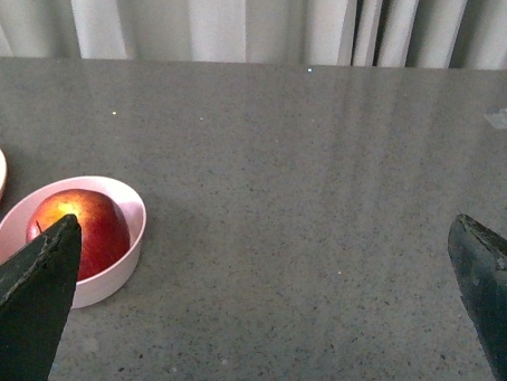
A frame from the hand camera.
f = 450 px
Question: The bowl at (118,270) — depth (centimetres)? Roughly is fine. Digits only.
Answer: 34

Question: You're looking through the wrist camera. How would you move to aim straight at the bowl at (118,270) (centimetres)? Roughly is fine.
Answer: left by 9 and down by 20

